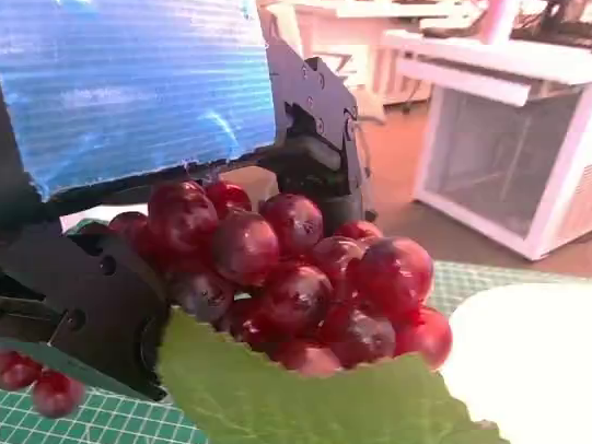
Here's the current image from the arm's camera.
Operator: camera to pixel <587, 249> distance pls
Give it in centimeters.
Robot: 193.0 centimeters.
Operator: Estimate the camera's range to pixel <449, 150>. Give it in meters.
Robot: Around 2.048 meters.
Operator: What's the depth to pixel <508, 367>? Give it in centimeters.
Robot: It's roughly 27.3 centimeters from the lens.
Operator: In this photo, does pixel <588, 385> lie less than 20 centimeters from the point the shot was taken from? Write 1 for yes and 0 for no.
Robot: 0
